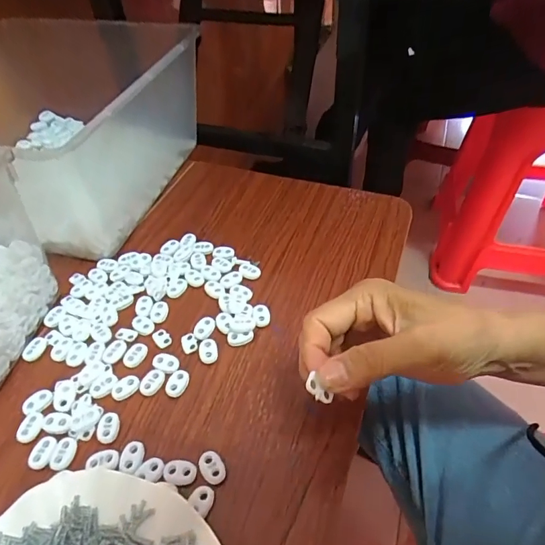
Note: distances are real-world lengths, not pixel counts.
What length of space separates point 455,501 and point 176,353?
28.1 cm

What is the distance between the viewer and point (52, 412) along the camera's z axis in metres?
0.325

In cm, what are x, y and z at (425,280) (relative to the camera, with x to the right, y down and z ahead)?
(39.4, 2.0, 108.8)

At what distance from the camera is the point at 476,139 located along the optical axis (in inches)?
45.91

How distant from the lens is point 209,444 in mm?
306

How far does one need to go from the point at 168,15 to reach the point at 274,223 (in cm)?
42.3

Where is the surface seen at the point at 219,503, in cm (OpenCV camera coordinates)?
(-3.5, 15.2, 27.9)

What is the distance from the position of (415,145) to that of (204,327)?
0.990 m

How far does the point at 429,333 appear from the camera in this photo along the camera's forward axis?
0.236 m

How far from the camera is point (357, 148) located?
3.560 feet

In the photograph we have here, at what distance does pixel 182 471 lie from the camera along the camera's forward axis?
0.291m

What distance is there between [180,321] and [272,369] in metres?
0.097

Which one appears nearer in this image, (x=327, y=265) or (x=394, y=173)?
(x=327, y=265)

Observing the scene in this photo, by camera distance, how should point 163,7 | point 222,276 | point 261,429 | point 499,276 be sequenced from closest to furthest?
1. point 261,429
2. point 222,276
3. point 163,7
4. point 499,276

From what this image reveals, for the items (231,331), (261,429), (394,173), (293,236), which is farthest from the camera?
(394,173)

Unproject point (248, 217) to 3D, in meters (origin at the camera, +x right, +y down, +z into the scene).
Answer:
(-0.027, -0.062, 0.476)

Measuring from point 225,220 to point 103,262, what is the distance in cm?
13.8

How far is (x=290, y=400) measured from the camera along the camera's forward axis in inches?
13.08

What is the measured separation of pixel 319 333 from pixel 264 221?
0.236m

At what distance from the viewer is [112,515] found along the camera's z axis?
0.264m

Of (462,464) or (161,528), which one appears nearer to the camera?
(161,528)

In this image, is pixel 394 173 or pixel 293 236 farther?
pixel 394 173

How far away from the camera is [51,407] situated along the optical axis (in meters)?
0.327
